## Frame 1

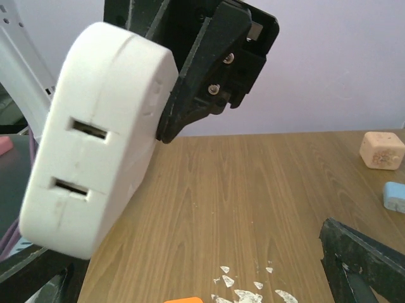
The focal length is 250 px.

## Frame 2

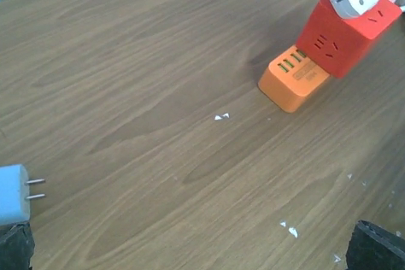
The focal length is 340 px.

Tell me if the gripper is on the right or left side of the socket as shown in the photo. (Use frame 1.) right
